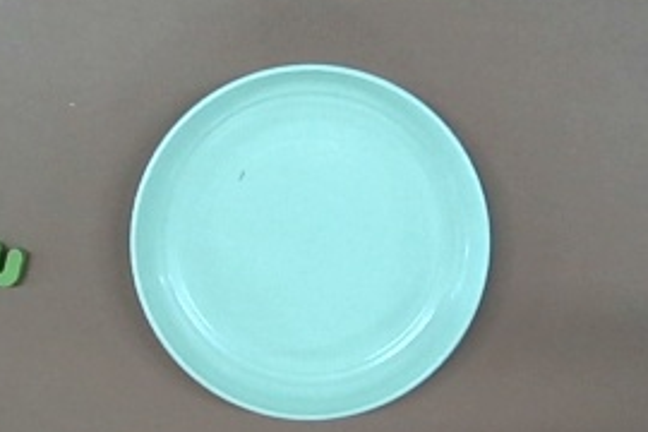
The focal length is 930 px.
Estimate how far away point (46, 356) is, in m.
0.556
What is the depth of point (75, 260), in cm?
54.3
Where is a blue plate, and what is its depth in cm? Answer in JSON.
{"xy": [310, 219], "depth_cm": 53.2}
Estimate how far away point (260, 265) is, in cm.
53.8
